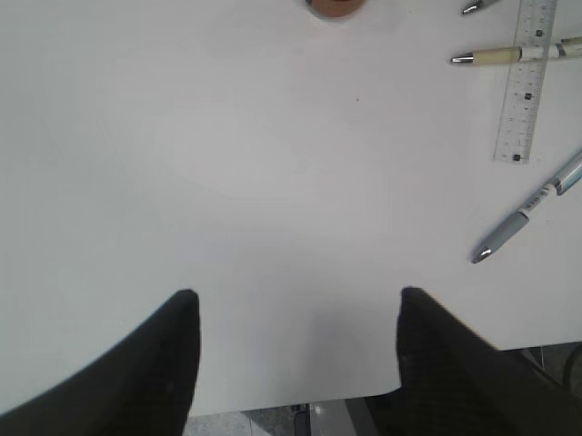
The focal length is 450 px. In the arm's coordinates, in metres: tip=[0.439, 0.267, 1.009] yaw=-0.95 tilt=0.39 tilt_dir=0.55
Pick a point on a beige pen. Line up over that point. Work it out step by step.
Beige pen: pixel (568, 49)
Going straight down, the gripper lands at: (287, 248)
Offset right in the picture ~ 0.225 m
Offset up in the picture ~ 0.162 m
Picture right, in the arm's axes = (cos(yaw), sin(yaw)) = (cos(-0.95), sin(-0.95)) = (0.582, -0.813)
Picture up, in the arm's axes = (-sin(yaw), cos(yaw)) = (0.813, 0.582)
Move = offset right * picture right + offset up * picture up = 0.225 * (0.582, -0.813) + 0.162 * (0.813, 0.582) = (0.263, -0.089) m
Goal = tip + move = (0.439, 0.267) + (0.263, -0.089) = (0.702, 0.178) m
Distance to move = sqrt(0.263**2 + (-0.089)**2) = 0.278 m
Lined up before the move (within 0.02 m)? 0.278 >= 0.02, so no
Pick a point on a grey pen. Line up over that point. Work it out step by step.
Grey pen: pixel (565, 179)
Going straight down, the gripper lands at: (287, 248)
Offset right in the picture ~ 0.221 m
Offset up in the picture ~ 0.057 m
Picture right, in the arm's axes = (cos(yaw), sin(yaw)) = (cos(-0.95), sin(-0.95)) = (0.582, -0.813)
Picture up, in the arm's axes = (-sin(yaw), cos(yaw)) = (0.813, 0.582)
Move = offset right * picture right + offset up * picture up = 0.221 * (0.582, -0.813) + 0.057 * (0.813, 0.582) = (0.175, -0.146) m
Goal = tip + move = (0.439, 0.267) + (0.175, -0.146) = (0.614, 0.121) m
Distance to move = sqrt(0.175**2 + (-0.146)**2) = 0.228 m
Lined up before the move (within 0.02 m)? 0.228 >= 0.02, so no
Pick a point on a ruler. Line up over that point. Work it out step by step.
Ruler: pixel (536, 14)
Going straight down, the gripper lands at: (287, 248)
Offset right in the picture ~ 0.201 m
Offset up in the picture ~ 0.192 m
Picture right, in the arm's axes = (cos(yaw), sin(yaw)) = (cos(-0.95), sin(-0.95)) = (0.582, -0.813)
Picture up, in the arm's axes = (-sin(yaw), cos(yaw)) = (0.813, 0.582)
Move = offset right * picture right + offset up * picture up = 0.201 * (0.582, -0.813) + 0.192 * (0.813, 0.582) = (0.273, -0.052) m
Goal = tip + move = (0.439, 0.267) + (0.273, -0.052) = (0.712, 0.215) m
Distance to move = sqrt(0.273**2 + (-0.052)**2) = 0.278 m
Lined up before the move (within 0.02 m)? 0.278 >= 0.02, so no
